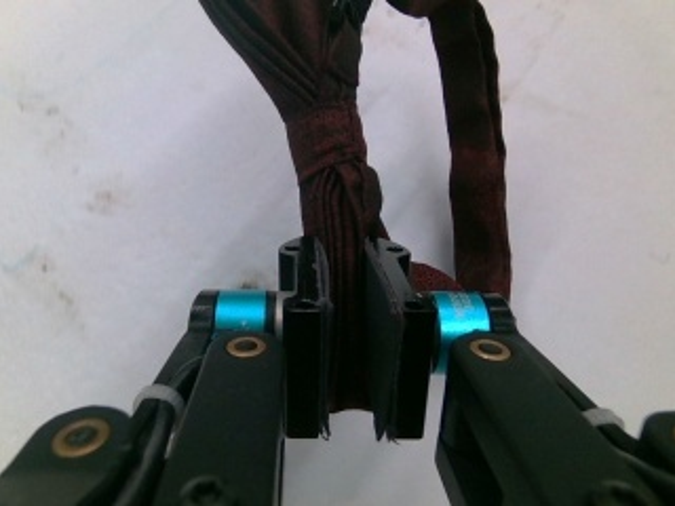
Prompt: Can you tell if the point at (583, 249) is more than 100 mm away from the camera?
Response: yes

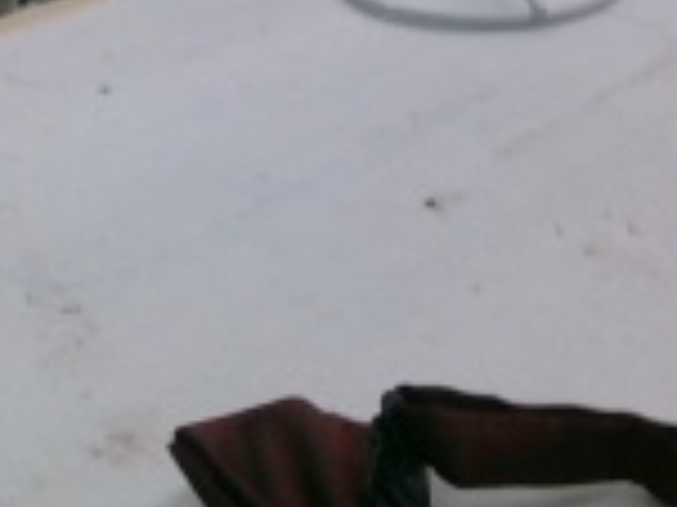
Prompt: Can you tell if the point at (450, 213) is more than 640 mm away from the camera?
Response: no

